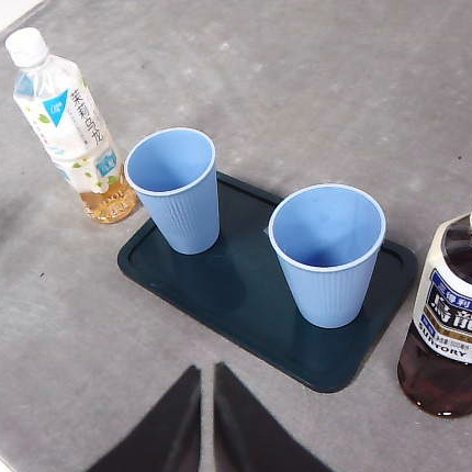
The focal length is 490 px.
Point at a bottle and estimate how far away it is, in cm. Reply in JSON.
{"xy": [51, 93], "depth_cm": 42.1}
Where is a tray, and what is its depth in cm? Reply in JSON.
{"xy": [232, 285], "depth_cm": 47.7}
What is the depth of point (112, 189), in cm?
52.4
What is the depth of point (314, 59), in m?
0.656
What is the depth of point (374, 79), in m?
0.610
